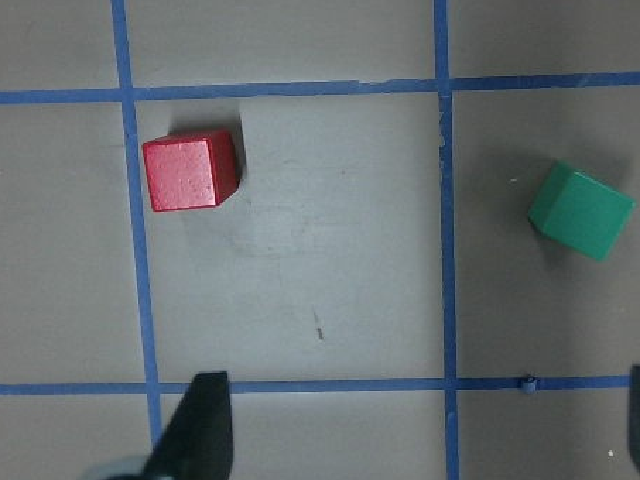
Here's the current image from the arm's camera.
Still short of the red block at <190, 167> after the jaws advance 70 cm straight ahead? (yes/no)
no

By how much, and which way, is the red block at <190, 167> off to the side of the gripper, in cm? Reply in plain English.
The lateral shift required before the jaws line up with the red block at <190, 167> is 13.5 cm to the left.

